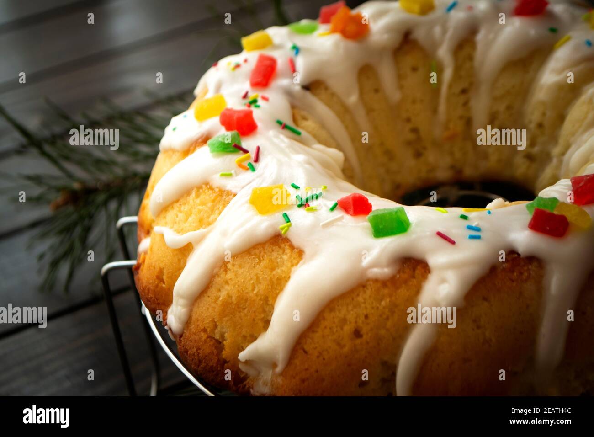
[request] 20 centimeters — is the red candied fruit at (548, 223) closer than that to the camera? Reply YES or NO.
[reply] NO
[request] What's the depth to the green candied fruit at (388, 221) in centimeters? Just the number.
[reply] 31.2
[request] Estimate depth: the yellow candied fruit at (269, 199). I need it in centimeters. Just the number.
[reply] 32.7
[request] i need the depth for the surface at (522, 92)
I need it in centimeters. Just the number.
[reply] 40.0
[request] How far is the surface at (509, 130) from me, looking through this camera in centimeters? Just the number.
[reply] 40.9
